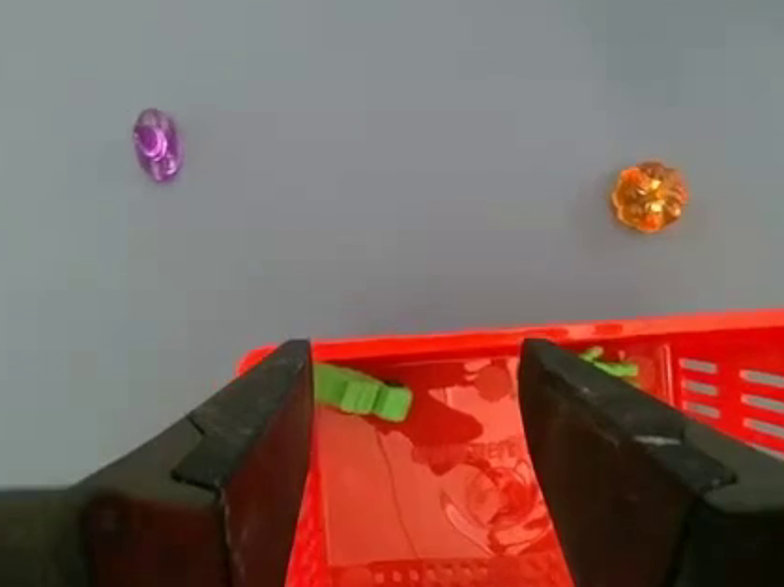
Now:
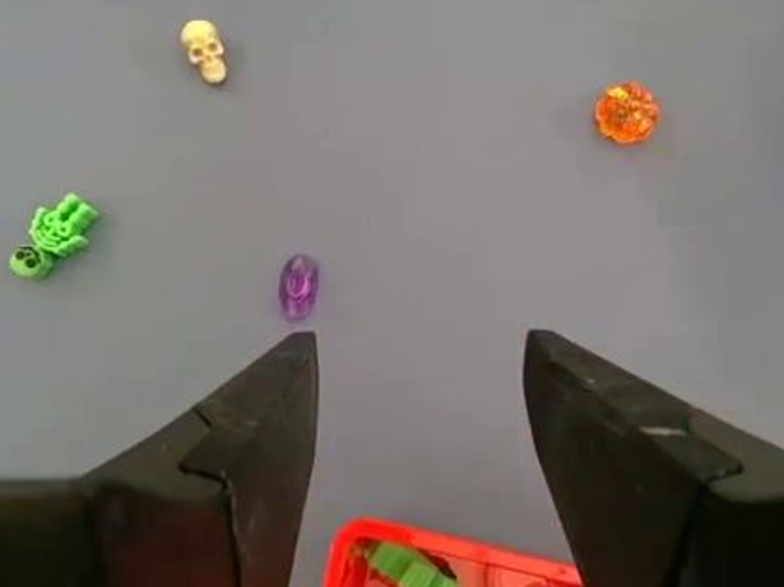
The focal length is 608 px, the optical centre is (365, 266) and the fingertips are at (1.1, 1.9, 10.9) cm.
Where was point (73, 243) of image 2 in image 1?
out of view
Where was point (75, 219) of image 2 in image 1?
out of view
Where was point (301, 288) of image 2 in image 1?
[156, 145]
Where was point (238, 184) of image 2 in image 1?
[53, 51]
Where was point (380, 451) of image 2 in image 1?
[298, 285]
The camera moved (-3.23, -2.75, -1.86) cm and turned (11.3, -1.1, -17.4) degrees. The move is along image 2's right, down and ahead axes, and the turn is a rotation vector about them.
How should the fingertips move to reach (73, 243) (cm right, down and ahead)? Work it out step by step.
In image 1: out of view, so can't triangulate
Estimated depth ≈ 22.4 cm
Right of the camera = (x - centre x) × depth / focal length = (73 - 365) × 22.4 / 608 = -10.8 cm
Down from the camera = (y - centre y) × depth / focal length = (243 - 266) × 22.4 / 608 = -0.8 cm
Offset = (right, down, depth) - fingertips = (-10.8, -0.8, 22.4) - (1.1, 1.9, 10.9) = (-11.9, -2.7, 11.5) cm
Is that point where the fingertips would close? no
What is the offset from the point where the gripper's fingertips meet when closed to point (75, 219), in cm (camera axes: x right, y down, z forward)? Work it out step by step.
In image 1: out of view, so can't triangulate
Estimated depth ≈ 22.4 cm
Right of the camera = (x - centre x) × depth / focal length = (75 - 365) × 22.4 / 608 = -10.7 cm
Down from the camera = (y - centre y) × depth / focal length = (219 - 266) × 22.4 / 608 = -1.7 cm
Offset = (right, down, depth) - fingertips = (-10.7, -1.7, 22.4) - (1.1, 1.9, 10.9) = (-11.8, -3.6, 11.5) cm
Is that point where the fingertips would close? no
